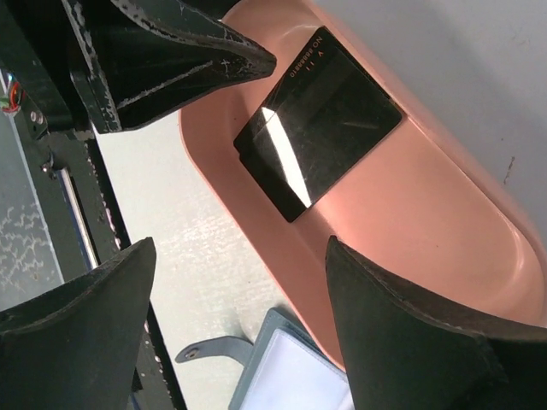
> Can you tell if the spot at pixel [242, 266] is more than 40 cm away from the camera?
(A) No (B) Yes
(A)
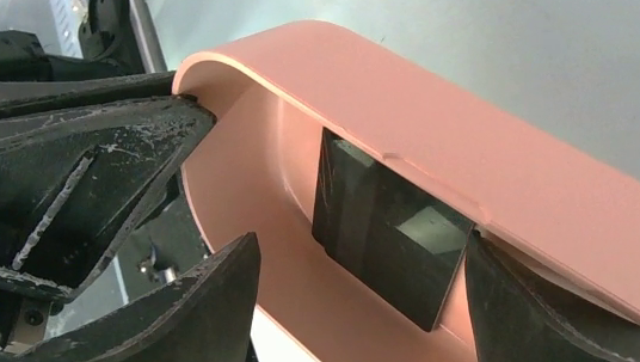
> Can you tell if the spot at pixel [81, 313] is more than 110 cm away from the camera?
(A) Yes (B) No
(B)
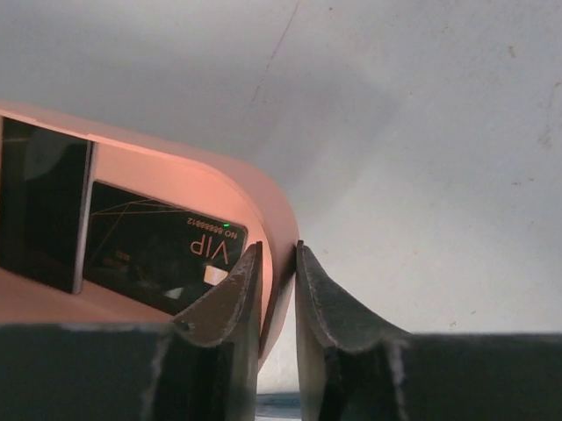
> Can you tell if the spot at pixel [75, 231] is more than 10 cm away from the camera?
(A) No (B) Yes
(B)
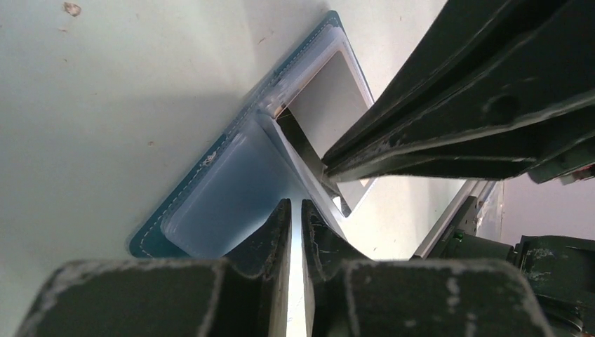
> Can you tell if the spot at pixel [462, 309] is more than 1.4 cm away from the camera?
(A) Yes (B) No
(A)
